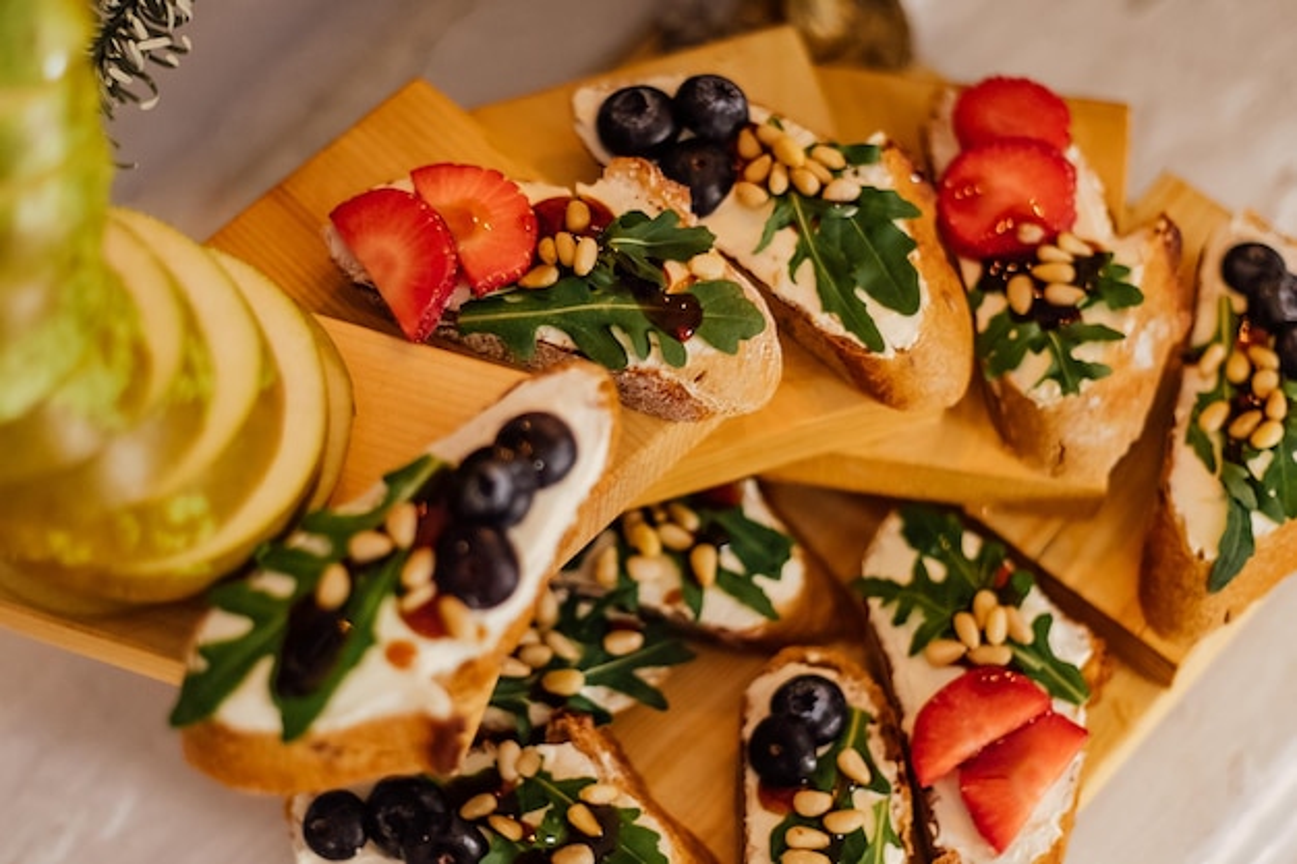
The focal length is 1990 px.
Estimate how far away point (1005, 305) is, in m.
0.492
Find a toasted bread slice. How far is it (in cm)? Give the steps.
Pixel: (624, 313)
Endpoints: (326, 235), (782, 351)
Size in the image = √((782 - 326)² + (351 - 235)²) = 471 px
Real size ≈ 10.2 cm
Distance from the camera = focal length × real size / size in the image = 1990 × 10.2 / 471 = 43.1 cm
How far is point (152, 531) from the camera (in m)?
0.349
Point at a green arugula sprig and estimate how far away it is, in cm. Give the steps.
Pixel: (618, 301)
Endpoints: (456, 322), (738, 284)
Size in the image = √((738 - 456)² + (322 - 284)²) = 285 px
Real size ≈ 6.1 cm
Distance from the camera = focal length × real size / size in the image = 1990 × 6.1 / 285 = 42.6 cm
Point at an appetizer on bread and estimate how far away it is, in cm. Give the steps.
Pixel: (566, 280)
Endpoints: (334, 210), (777, 347)
Size in the image = √((777 - 334)² + (347 - 210)²) = 464 px
Real size ≈ 10.0 cm
Distance from the camera = focal length × real size / size in the image = 1990 × 10.0 / 464 = 42.9 cm
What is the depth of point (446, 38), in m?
0.588
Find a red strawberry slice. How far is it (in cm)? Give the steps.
Pixel: (400, 253)
Endpoints: (367, 191), (438, 320)
Size in the image = √((438 - 367)² + (320 - 191)²) = 147 px
Real size ≈ 3.1 cm
Distance from the camera = focal length × real size / size in the image = 1990 × 3.1 / 147 = 42.0 cm
